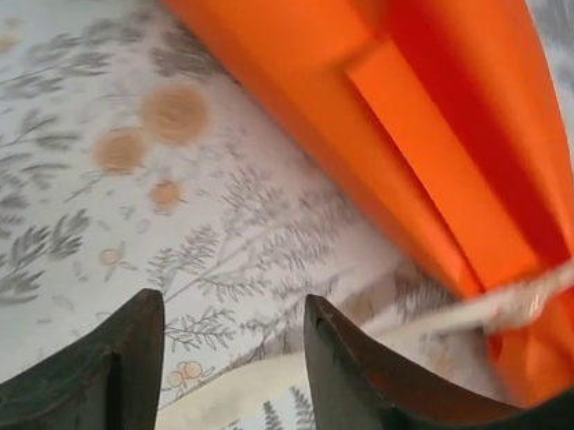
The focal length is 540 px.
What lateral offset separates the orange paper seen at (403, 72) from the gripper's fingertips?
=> 86 millimetres to the right
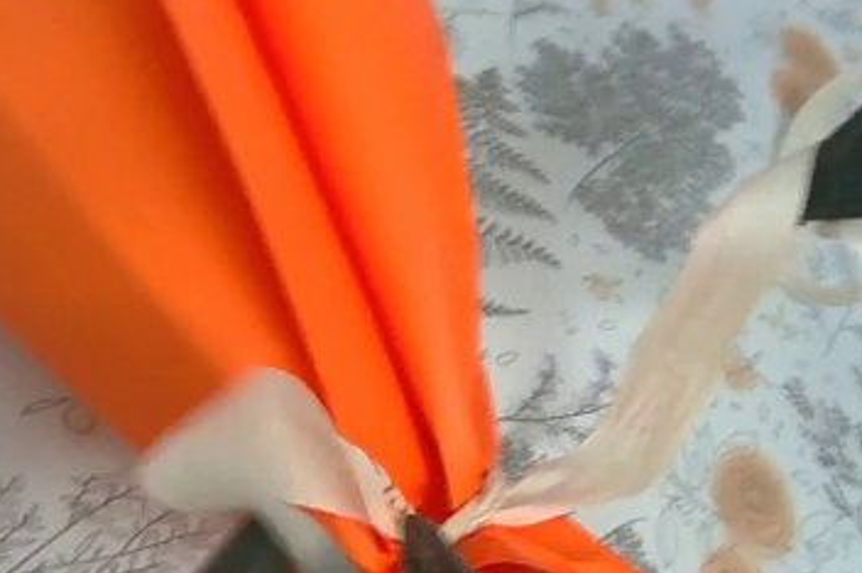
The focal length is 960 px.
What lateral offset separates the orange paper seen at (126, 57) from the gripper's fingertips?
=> 42 millimetres to the left
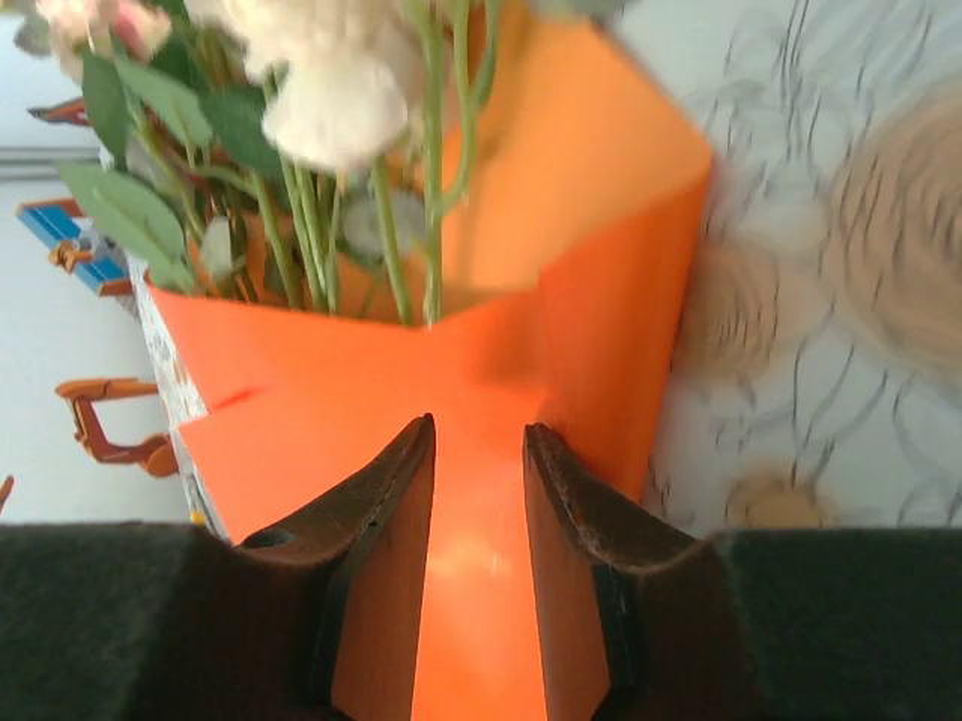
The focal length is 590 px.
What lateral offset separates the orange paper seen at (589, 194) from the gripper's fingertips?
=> 23 millimetres to the right
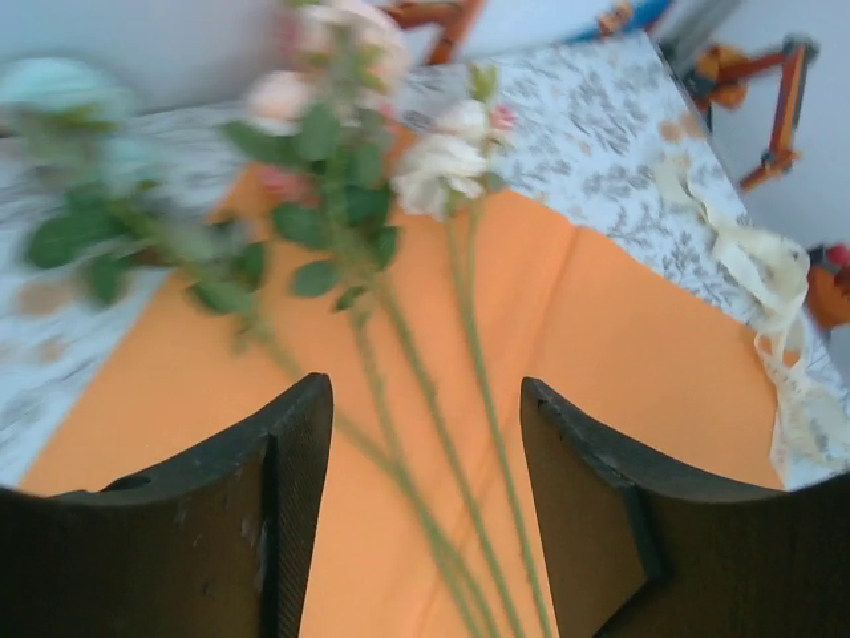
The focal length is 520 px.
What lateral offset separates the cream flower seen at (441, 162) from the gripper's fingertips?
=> 12 millimetres to the right
